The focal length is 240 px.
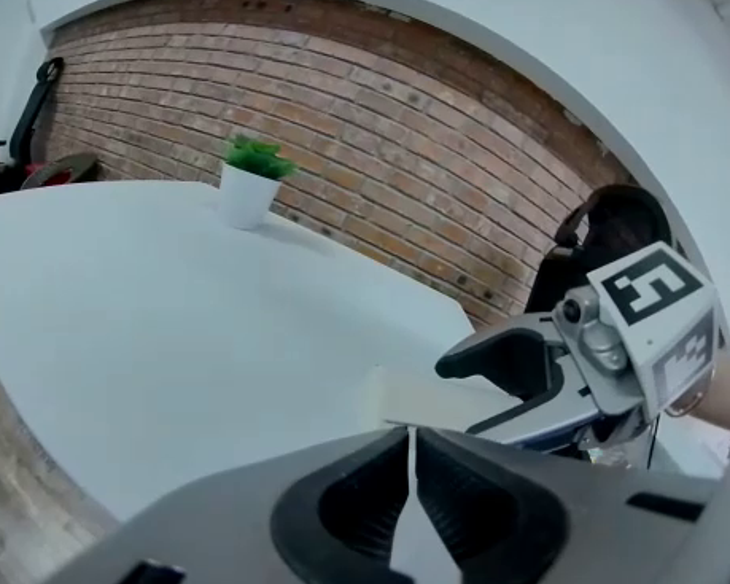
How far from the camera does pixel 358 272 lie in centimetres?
47.5

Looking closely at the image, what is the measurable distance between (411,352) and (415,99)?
0.71 metres

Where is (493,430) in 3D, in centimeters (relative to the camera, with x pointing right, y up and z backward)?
(7.7, -8.6, -12.1)

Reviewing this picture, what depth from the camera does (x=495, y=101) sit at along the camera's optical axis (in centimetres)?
54.9

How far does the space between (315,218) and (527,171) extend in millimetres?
674

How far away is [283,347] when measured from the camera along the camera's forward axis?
207mm

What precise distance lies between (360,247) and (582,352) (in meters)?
0.68

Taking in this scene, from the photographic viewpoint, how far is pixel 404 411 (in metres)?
0.16

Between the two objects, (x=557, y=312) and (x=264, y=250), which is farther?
(x=264, y=250)

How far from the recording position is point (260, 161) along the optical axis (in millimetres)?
372

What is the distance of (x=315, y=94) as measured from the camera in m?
0.63

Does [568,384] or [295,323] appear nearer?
[568,384]

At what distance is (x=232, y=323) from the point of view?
0.21m

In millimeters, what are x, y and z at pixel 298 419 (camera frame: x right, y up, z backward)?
(-47, -83, -148)

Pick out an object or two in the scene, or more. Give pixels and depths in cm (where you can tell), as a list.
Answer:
- case (390, 393)
- small potted plant (250, 175): 36.4 cm

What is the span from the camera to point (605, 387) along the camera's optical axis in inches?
3.76

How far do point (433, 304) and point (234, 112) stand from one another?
0.87 m
